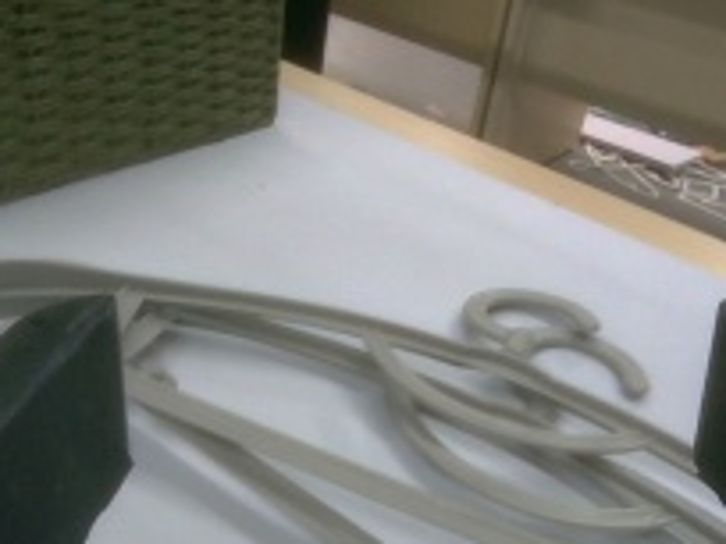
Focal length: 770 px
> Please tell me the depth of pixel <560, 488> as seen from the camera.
289 millimetres
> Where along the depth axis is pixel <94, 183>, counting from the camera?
450 millimetres
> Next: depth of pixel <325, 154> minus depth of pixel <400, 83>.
-1900 millimetres
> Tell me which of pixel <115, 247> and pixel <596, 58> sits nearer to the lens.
Pixel <115, 247>
